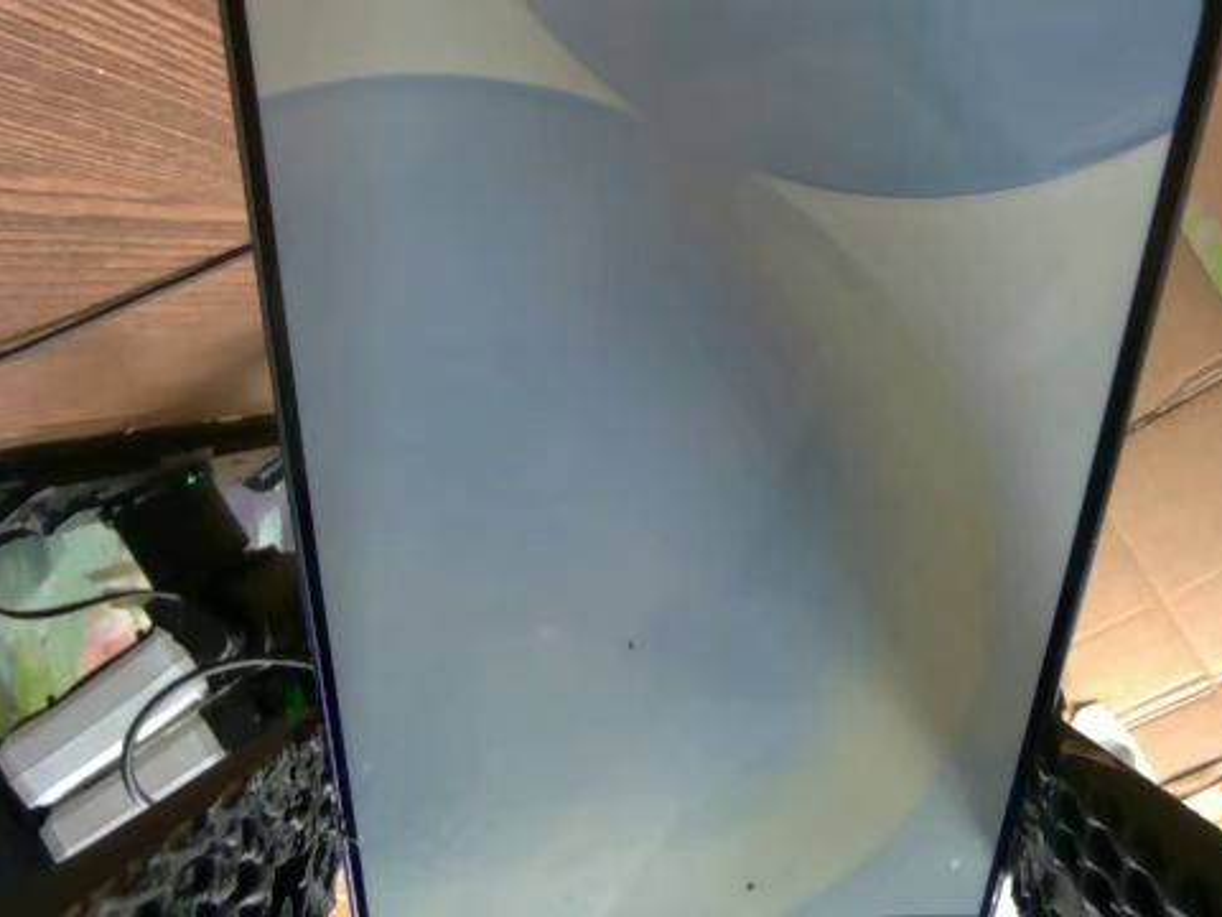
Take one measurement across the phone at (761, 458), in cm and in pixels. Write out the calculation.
Physical size ~ 7.5 cm
Opposite edges: (286, 458), (1113, 458)
Size in the image = 1113 - 286 = 827 px
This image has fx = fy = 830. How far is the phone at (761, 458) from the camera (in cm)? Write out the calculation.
Depth = focal length * physical size / size in the image = 830 * 7.5 / 827 = 7.5 cm
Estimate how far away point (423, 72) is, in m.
0.065
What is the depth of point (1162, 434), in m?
0.908
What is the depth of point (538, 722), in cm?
8.6
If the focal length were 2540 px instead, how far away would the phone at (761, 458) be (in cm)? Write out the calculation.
Depth = focal length * physical size / size in the image = 2540 * 7.5 / 827 = 23.0 cm
